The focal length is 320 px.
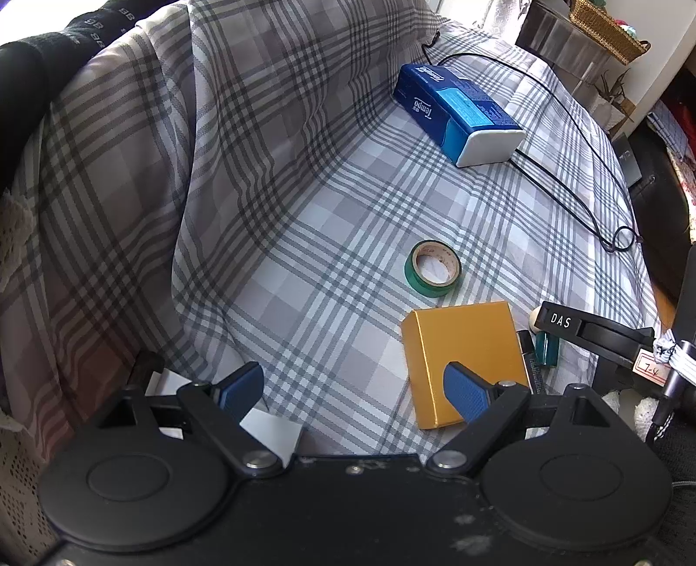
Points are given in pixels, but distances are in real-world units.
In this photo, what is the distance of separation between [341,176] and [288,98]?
10.4cm

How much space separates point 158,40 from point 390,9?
1.040 feet

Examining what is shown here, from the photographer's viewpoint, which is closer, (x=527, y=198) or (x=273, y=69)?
(x=273, y=69)

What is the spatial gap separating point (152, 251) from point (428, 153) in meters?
0.314

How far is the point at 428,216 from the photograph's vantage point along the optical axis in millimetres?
315

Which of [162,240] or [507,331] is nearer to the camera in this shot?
[162,240]

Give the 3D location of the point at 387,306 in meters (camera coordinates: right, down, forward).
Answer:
(0.026, 0.015, 0.266)

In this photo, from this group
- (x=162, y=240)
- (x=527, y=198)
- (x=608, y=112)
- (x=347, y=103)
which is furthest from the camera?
(x=608, y=112)

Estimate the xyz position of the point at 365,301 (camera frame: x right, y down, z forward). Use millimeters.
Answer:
(7, 12, 265)

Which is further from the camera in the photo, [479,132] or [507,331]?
[479,132]

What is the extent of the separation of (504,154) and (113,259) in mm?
423

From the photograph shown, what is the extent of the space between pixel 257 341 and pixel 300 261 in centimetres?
7.7

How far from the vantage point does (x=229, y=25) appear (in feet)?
0.536

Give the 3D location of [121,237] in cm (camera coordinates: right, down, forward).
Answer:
(-14.8, -3.1, 16.5)

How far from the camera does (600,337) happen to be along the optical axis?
15.9 centimetres

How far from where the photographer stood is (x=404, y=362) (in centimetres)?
24.7

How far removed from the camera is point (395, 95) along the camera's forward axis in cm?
40.0

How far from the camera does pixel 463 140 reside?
0.321m

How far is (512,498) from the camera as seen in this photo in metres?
0.045

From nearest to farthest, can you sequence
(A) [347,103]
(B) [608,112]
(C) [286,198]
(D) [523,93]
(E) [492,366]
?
(E) [492,366] < (C) [286,198] < (A) [347,103] < (D) [523,93] < (B) [608,112]

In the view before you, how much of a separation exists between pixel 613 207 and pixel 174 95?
23.16 inches

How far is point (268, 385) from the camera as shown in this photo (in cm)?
22.4

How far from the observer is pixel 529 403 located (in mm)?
87
